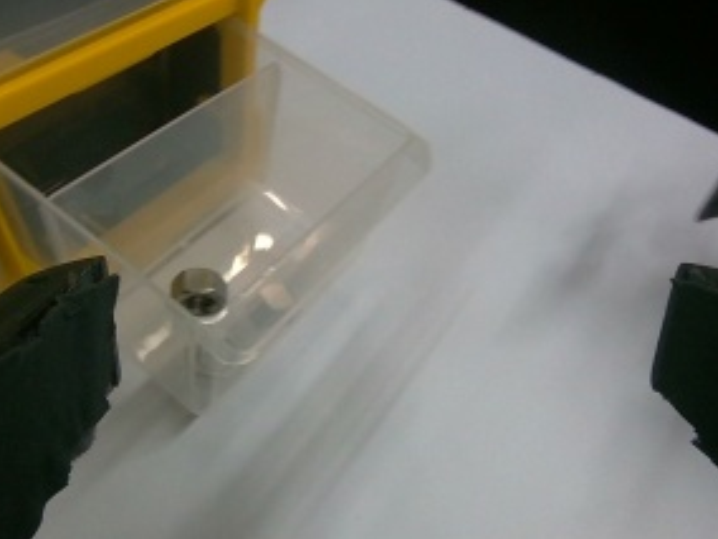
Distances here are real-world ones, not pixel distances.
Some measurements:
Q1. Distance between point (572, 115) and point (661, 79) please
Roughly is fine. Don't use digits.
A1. Seven inches

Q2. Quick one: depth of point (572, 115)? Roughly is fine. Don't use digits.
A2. Seventeen inches

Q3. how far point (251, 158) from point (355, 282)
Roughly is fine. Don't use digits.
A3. Three inches

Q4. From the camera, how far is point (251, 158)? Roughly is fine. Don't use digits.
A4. Eleven inches

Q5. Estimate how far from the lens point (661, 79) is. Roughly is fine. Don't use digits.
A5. Twenty-one inches

